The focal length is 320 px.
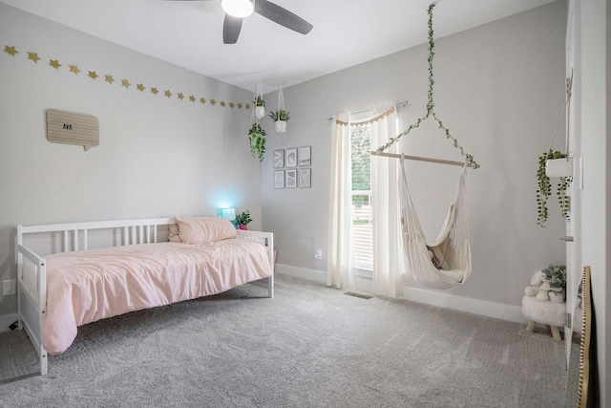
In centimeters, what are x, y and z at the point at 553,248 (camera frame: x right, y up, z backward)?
(197, -36, -256)

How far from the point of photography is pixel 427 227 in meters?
3.20

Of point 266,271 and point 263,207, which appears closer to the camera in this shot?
point 266,271

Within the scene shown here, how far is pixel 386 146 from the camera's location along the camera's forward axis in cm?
283

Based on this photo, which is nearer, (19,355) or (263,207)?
(19,355)

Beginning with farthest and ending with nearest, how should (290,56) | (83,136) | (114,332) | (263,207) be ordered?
(263,207) > (290,56) > (83,136) > (114,332)

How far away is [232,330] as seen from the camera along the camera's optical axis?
2.56 meters

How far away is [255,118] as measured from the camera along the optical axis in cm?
461

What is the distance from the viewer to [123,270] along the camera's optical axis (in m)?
2.29

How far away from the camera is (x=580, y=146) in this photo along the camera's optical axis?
1333 millimetres

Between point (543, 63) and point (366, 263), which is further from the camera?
point (366, 263)

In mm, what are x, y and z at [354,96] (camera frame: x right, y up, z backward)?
(568, 1246, -3729)

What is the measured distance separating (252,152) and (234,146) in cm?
29

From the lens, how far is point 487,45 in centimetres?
284

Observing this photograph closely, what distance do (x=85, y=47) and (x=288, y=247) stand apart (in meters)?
3.08

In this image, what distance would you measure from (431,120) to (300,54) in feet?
5.04

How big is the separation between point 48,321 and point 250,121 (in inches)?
132

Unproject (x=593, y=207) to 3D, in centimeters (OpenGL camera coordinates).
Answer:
(89, -1, -99)

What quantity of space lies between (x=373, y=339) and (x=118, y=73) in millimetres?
3427

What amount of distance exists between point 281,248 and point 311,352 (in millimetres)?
2353

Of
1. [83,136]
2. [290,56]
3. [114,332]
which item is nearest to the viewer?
[114,332]

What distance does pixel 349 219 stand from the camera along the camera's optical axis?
3.73 metres

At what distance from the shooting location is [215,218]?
376 centimetres
